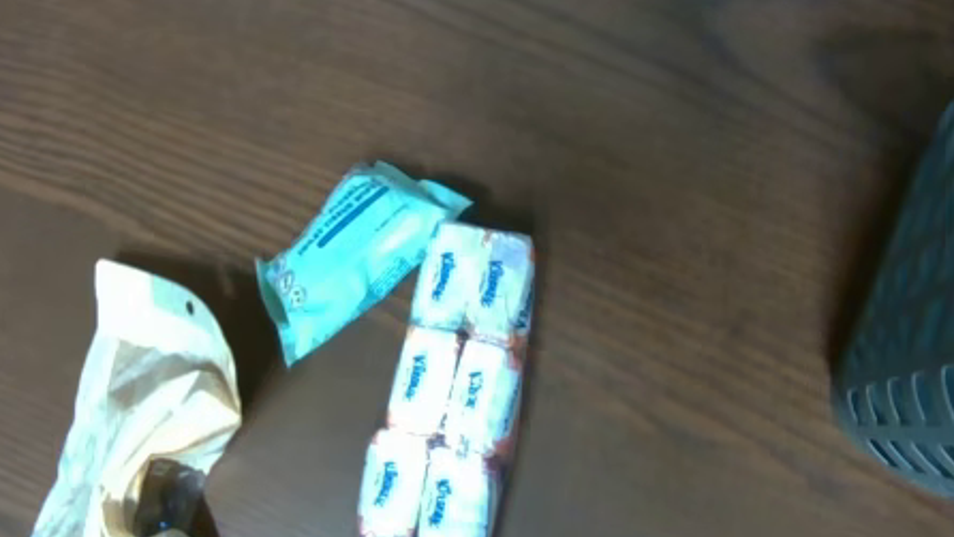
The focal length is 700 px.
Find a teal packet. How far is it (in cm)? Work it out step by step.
Location: (358, 249)
Endpoints: (275, 324), (422, 180)
Span in the image = sqrt((422 - 275)^2 + (324 - 180)^2) = 206 px
True span: about 11.4 cm
Depth = focal length * true span / span in the image = 700 * 11.4 / 206 = 38.7 cm
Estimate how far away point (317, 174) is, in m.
0.43
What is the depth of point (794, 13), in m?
0.42
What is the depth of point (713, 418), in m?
0.40
